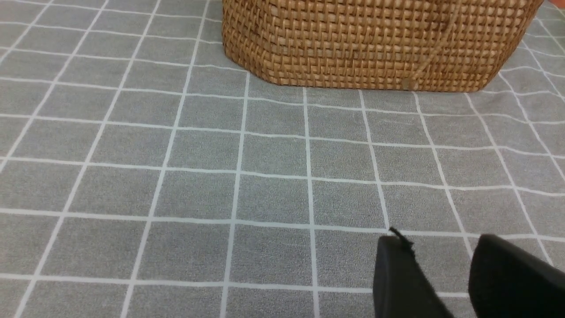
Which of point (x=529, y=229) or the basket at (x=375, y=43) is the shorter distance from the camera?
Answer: The nearer one is point (x=529, y=229).
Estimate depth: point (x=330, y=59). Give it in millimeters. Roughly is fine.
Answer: Maybe 309mm.
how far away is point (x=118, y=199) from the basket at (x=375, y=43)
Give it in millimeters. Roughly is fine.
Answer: Just about 212mm.
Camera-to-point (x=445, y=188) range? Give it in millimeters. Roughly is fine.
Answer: Depth: 268mm.
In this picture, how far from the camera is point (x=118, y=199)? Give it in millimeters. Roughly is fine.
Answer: Somewhere near 232mm.
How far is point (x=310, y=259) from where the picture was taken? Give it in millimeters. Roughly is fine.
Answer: It's roughly 220mm from the lens.
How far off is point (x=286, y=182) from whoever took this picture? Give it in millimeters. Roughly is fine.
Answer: It's about 255mm away.
